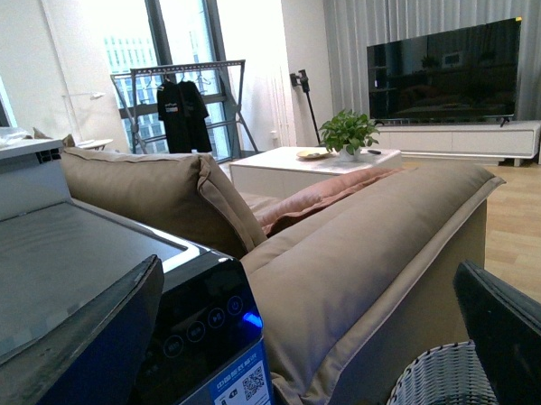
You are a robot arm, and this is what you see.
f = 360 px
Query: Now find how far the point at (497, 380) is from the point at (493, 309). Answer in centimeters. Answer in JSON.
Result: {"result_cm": 1.7}
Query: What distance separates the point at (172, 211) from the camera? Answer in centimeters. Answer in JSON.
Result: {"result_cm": 74.2}
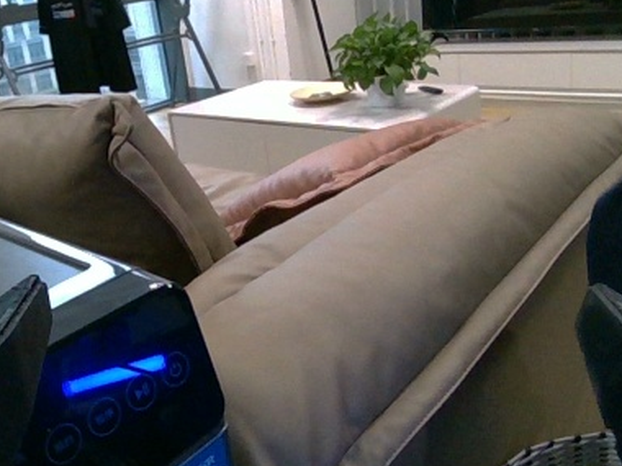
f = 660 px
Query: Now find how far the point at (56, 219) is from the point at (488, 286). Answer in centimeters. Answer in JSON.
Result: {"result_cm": 48.9}
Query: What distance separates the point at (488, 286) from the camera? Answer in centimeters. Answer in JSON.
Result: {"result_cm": 72.9}
